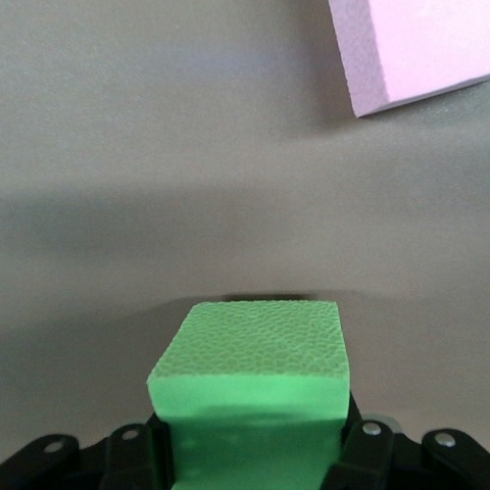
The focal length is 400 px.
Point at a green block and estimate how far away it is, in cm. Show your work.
Position in the image: (249, 385)
Endpoints: (150, 395), (348, 395)
Span in the image = 348 - 150 = 198 px
Real span ≈ 5.8 cm
Distance = focal length * real span / span in the image = 400 * 5.8 / 198 = 11.7 cm
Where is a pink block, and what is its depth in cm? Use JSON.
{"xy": [407, 50], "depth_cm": 10.8}
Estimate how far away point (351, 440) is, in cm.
10.8
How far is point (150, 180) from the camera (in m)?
0.175
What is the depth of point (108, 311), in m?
0.191
